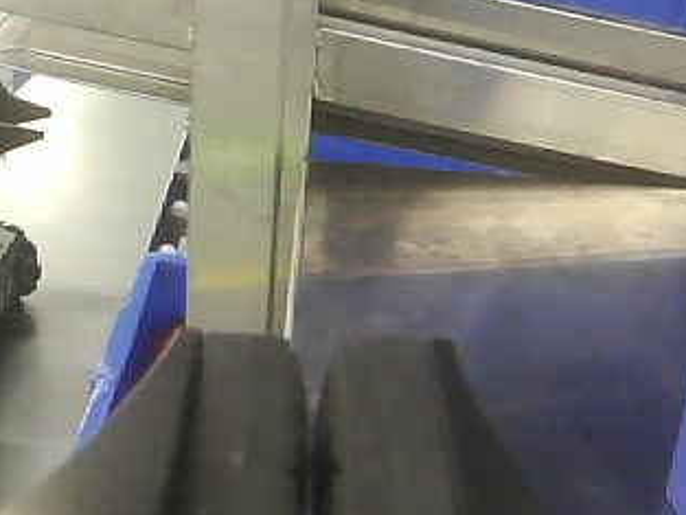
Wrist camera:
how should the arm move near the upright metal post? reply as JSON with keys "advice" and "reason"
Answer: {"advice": "go slowly and keep the fingers clear of the post", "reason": "it's rigid metal and a knock could damage the gripper"}
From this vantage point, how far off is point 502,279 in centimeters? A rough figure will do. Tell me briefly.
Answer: About 47 centimetres.
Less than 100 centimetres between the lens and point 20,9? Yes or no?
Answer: yes
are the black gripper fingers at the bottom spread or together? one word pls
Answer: together
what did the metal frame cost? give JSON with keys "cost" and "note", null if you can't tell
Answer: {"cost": null, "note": "can't tell the price from a photo"}
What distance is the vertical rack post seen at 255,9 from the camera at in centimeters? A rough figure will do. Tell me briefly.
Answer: It's about 53 centimetres away.
